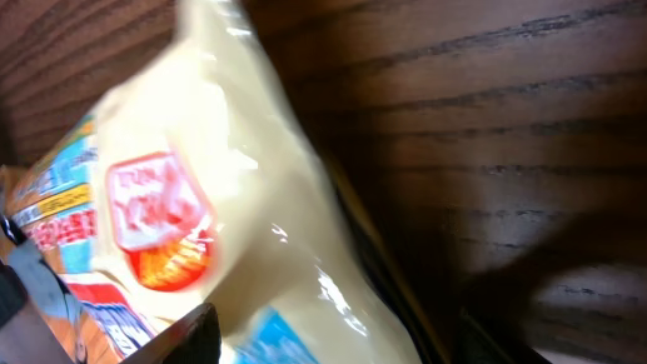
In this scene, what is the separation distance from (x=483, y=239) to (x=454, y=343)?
29 millimetres

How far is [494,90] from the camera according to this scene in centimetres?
7.0

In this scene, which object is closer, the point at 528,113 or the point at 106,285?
the point at 528,113

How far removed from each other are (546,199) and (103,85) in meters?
0.138

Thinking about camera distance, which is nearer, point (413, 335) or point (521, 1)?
point (521, 1)

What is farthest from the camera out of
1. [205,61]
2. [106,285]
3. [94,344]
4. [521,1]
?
[94,344]

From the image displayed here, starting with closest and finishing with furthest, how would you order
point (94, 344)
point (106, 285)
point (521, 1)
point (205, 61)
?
point (521, 1)
point (205, 61)
point (106, 285)
point (94, 344)

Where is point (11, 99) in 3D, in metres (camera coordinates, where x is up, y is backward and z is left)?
(0.038, -0.188, 0.143)

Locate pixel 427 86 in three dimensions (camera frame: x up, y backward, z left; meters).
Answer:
(0.018, -0.076, -0.020)

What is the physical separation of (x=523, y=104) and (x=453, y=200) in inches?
0.95

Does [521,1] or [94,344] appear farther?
[94,344]

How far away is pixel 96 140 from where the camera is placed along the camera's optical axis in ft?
0.371

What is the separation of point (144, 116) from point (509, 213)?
87 mm

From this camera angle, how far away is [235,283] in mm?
101

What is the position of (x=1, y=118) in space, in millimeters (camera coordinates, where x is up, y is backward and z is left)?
(32, -205, 161)

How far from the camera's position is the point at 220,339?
0.327 feet

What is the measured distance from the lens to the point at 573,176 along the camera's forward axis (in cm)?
6.8

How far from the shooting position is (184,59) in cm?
9.7

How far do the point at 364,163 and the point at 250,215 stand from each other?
2.9cm

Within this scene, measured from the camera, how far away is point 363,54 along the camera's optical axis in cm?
8.0

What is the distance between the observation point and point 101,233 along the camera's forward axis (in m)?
0.119

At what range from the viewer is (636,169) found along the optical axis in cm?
6.3
